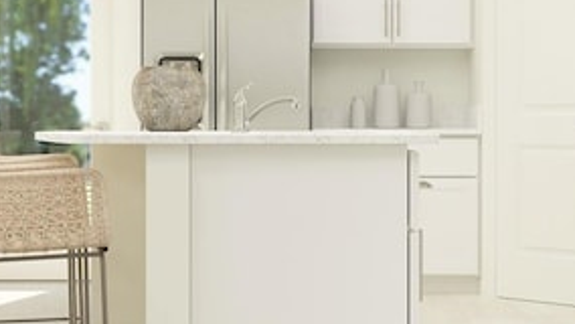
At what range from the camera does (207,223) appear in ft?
9.25

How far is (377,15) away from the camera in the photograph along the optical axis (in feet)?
20.6

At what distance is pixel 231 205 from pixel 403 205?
44 centimetres

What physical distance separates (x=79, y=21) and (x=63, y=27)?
107 mm

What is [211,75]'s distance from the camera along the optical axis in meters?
6.02

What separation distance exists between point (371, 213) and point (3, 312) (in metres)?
3.31

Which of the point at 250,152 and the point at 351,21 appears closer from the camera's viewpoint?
the point at 250,152

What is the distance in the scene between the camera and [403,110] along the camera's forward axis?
256 inches

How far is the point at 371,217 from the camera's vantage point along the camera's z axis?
282 centimetres

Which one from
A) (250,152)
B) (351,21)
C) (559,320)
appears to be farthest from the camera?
(351,21)

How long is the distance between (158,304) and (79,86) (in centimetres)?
434

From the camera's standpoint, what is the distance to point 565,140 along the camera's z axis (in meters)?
5.62

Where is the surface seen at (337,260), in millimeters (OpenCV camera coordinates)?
(128, 252, 2830)

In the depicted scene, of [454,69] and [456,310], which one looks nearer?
[456,310]

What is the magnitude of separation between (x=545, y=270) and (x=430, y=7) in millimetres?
1642

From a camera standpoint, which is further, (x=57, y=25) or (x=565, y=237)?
(x=57, y=25)

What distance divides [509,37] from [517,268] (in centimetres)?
123

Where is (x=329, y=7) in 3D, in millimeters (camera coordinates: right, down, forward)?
(239, -891, 6286)

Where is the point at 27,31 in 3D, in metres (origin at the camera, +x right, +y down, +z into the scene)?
(-1.63, -0.82, 6.92)

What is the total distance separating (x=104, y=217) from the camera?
289 centimetres

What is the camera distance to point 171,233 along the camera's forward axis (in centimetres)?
280

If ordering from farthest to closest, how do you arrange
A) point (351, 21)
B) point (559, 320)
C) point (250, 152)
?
point (351, 21) > point (559, 320) > point (250, 152)

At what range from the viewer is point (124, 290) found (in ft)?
14.8
